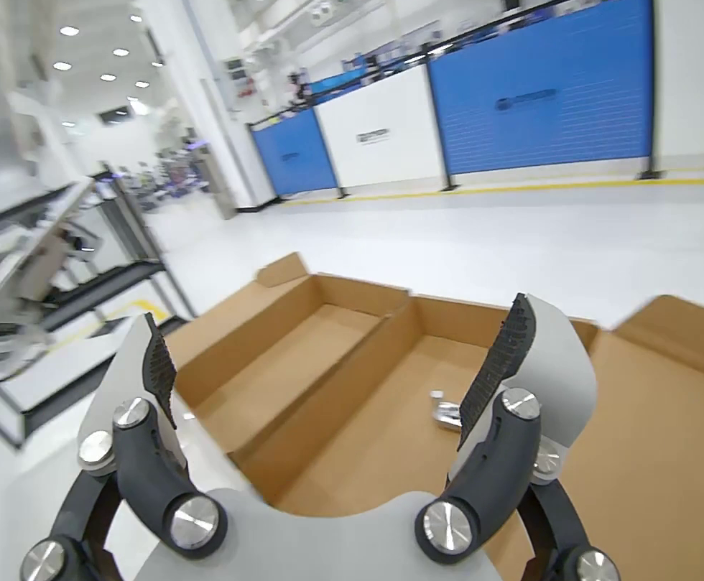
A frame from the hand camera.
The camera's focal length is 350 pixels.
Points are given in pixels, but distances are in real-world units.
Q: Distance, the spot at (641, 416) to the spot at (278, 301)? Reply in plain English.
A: Straight-line distance, the spot at (641, 416) to the spot at (278, 301): 0.490 metres.
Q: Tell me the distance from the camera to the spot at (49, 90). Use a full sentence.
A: The depth at the spot at (49, 90) is 3.918 metres.
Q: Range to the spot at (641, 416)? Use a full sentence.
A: Along the camera's viewing axis, the spot at (641, 416) is 0.272 metres out.
